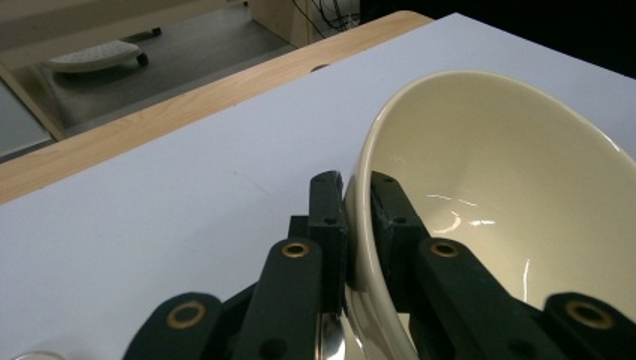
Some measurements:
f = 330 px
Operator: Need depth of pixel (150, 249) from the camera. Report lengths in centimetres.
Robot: 25.1 cm or so.
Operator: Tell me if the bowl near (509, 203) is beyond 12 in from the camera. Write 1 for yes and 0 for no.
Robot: 0
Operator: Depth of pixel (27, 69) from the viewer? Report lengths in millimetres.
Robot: The camera is 1268 mm from pixel (27, 69).
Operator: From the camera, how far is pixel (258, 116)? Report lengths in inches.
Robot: I'd estimate 14.0 in.
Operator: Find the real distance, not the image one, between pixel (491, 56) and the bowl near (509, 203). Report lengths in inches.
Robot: The distance is about 14.4 in.
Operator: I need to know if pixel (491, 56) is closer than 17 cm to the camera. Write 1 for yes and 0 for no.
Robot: 0
